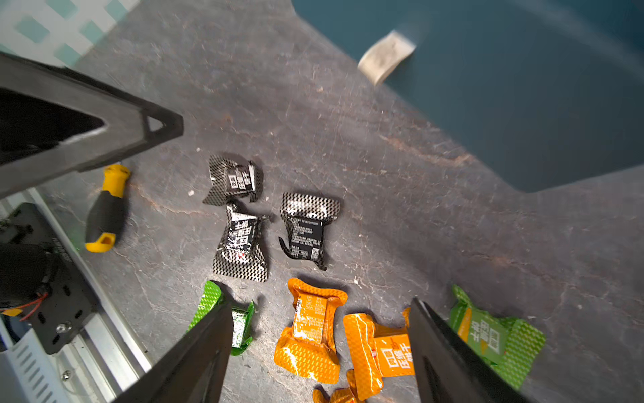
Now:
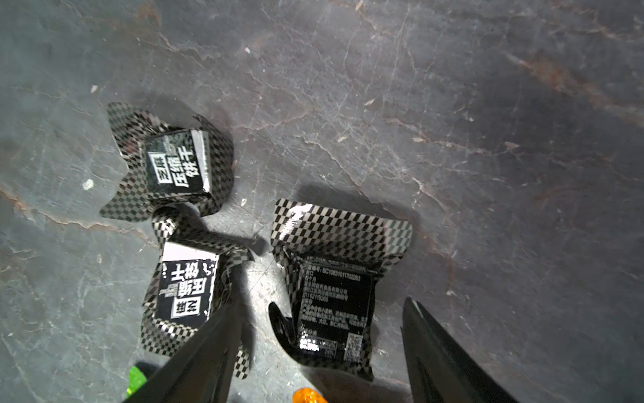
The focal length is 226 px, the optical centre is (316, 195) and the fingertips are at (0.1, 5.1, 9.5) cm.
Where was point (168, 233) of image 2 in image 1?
[233, 211]
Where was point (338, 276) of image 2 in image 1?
[308, 223]
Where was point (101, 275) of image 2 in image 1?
[193, 237]
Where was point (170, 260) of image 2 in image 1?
[234, 220]
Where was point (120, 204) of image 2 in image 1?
[211, 199]
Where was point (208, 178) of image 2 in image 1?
[254, 185]
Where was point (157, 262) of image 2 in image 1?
[225, 226]
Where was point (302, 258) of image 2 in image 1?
[293, 217]
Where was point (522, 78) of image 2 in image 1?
[386, 145]
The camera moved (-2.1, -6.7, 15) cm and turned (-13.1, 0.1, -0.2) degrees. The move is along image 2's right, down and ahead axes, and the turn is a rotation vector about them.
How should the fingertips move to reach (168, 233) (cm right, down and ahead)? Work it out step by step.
In image 1: (233, 211)
Lens distortion: small
Without the rotation = (233, 211) rotated by (13.1, -0.1, 0.2) degrees = (232, 159)
Disparity in y = 159 - 233 = -74 px
Pixels from centre = 159 - 195 = -36 px
Depth = (focal length × move down - pixels from centre × move ahead) / disparity = (226 × (-6.7) - (-36) × 15) / (-74) = (-1514.2 - (-540)) / (-74) = -974.2 / (-74) = 13.2 cm
Right of the camera = (x - centre x) × depth / focal length = (168 - 316) × 13.2 / 226 = -8.6 cm
Down from the camera = (y - centre y) × depth / focal length = (233 - 195) × 13.2 / 226 = 2.2 cm
From the fingertips = (right, down, depth) - fingertips = (-8.6, 2.2, 13.2) - (0.1, 5.1, 9.5) = (-8.7, -2.9, 3.7) cm
Would the fingertips close on that exact spot? no
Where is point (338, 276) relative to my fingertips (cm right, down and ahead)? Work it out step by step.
In image 1: (308, 223)
Lens distortion: small
Without the rotation = (308, 223) rotated by (13.1, -0.1, 0.2) degrees = (308, 171)
Disparity in y = 171 - 276 = -105 px
Pixels from centre = 171 - 195 = -24 px
Depth = (focal length × move down - pixels from centre × move ahead) / disparity = (226 × (-6.7) - (-24) × 15) / (-105) = (-1514.2 - (-360)) / (-105) = -1154.2 / (-105) = 11.0 cm
Right of the camera ≈ 1.0 cm
Down from the camera ≈ 3.7 cm
From the fingertips = (right, down, depth) - fingertips = (1.0, 3.7, 11.0) - (0.1, 5.1, 9.5) = (0.9, -1.4, 1.5) cm
Would the fingertips close on that exact spot? no
